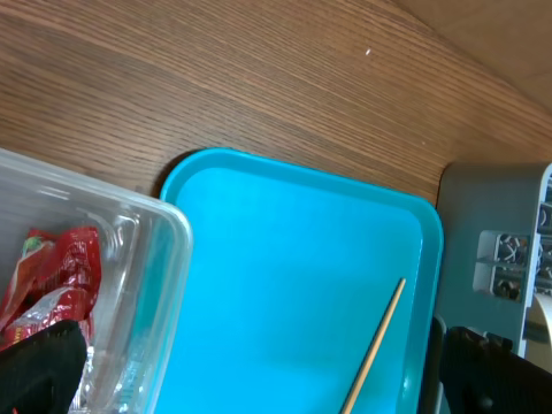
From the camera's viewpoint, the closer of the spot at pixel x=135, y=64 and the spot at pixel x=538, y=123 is the spot at pixel x=135, y=64.
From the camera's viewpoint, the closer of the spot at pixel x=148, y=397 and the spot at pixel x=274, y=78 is the spot at pixel x=148, y=397.
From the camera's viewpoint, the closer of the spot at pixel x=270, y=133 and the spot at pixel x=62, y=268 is the spot at pixel x=62, y=268.
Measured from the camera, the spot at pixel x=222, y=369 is 0.310 m away.
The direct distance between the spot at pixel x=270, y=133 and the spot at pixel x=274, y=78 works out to 0.049 m.
